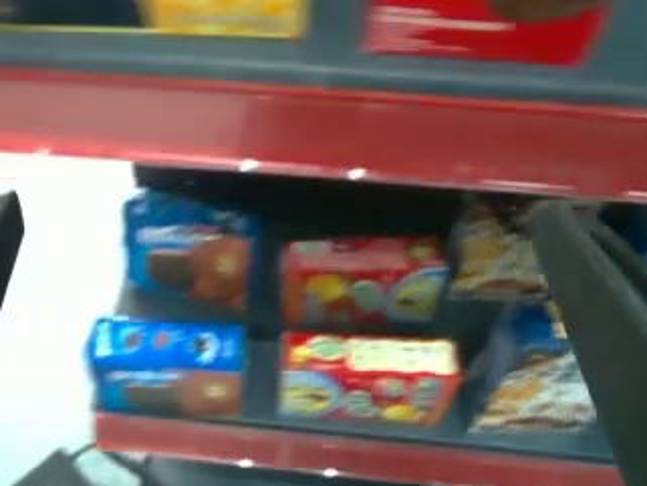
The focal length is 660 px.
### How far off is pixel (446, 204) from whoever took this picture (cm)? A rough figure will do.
65 centimetres

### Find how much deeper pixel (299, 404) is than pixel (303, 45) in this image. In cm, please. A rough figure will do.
30 centimetres

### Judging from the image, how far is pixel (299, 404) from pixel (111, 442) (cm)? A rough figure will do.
19 centimetres

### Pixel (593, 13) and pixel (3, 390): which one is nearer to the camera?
pixel (593, 13)

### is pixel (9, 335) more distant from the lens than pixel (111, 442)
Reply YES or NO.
YES

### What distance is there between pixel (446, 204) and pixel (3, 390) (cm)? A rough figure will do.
86 centimetres

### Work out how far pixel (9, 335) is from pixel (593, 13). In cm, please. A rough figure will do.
113 centimetres

